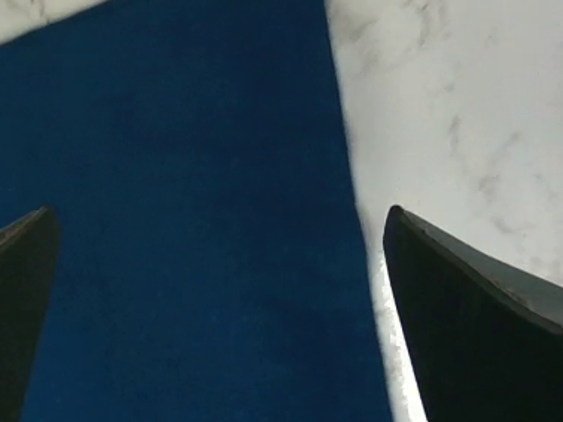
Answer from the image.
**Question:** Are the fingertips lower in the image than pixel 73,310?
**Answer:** no

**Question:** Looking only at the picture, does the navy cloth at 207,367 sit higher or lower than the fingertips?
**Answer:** lower

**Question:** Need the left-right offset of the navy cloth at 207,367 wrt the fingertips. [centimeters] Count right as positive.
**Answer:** -0.9

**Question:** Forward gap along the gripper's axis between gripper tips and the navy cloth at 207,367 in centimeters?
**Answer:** 3.8

